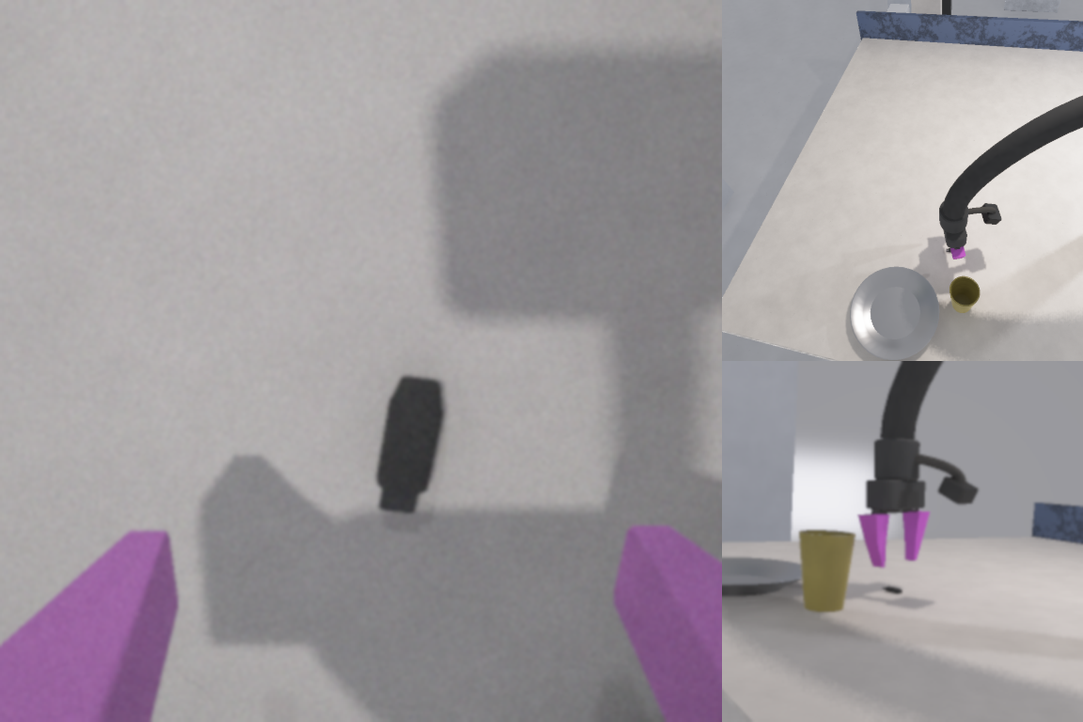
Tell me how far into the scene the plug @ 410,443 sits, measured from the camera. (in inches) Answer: about 5.9 inches
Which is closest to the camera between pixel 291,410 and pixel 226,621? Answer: pixel 291,410
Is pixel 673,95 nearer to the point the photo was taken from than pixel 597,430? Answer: yes
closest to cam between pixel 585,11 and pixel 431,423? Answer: pixel 585,11
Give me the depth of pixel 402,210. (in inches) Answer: about 5.4 inches
